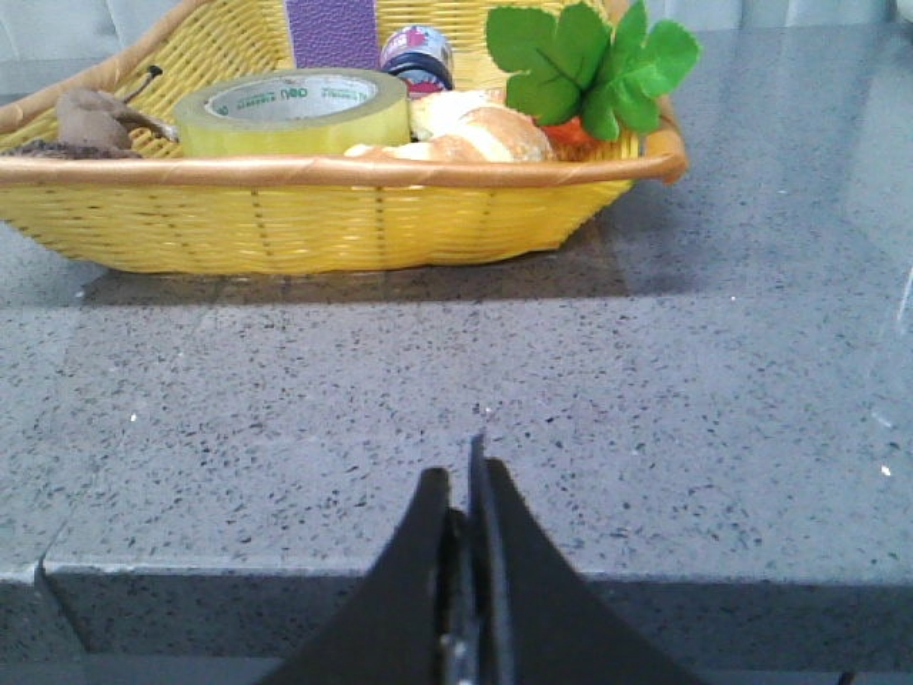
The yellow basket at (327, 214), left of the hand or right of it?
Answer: Left.
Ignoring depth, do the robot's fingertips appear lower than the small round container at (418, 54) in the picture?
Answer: Yes.
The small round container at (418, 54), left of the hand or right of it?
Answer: Left.
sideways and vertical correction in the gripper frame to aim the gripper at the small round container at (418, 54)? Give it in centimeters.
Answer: 2.5 cm to the left / 7.5 cm up.
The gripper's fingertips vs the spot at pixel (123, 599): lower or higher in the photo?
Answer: Higher.
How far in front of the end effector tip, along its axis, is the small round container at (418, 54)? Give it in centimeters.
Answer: Approximately 34.9 cm.
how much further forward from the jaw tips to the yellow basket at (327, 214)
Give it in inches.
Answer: Approximately 6.5 in.
